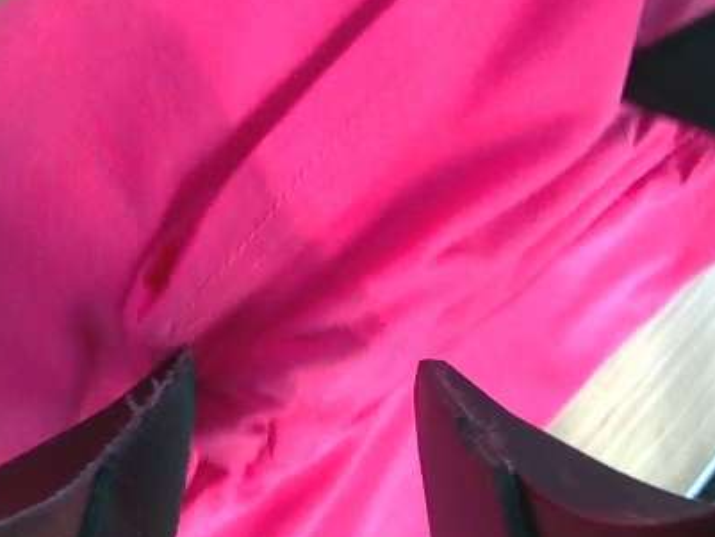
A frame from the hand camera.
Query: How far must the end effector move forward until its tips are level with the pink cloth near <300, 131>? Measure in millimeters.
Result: 39 millimeters
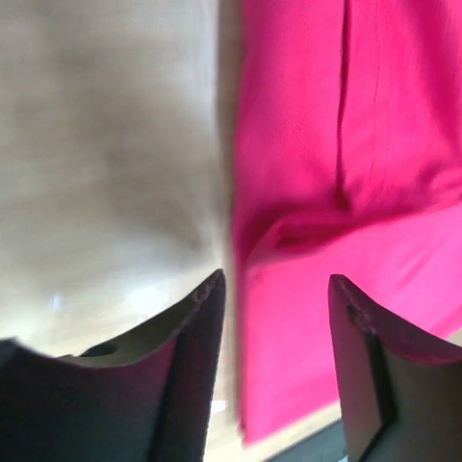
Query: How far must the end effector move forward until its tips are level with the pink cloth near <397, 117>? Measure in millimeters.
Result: 60 millimeters
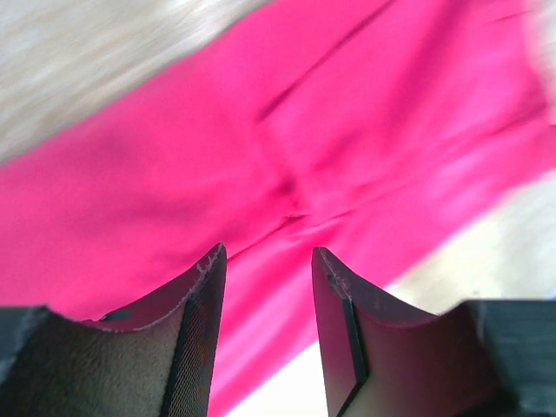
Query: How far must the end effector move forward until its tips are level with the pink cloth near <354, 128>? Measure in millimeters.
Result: 88 millimeters
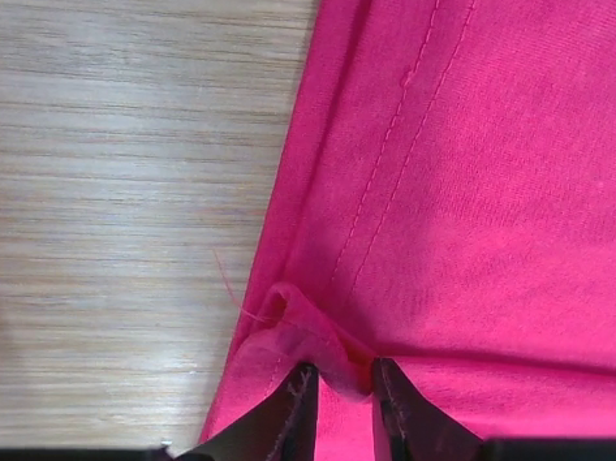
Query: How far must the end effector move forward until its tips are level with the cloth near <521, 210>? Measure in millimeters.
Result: 19 millimeters
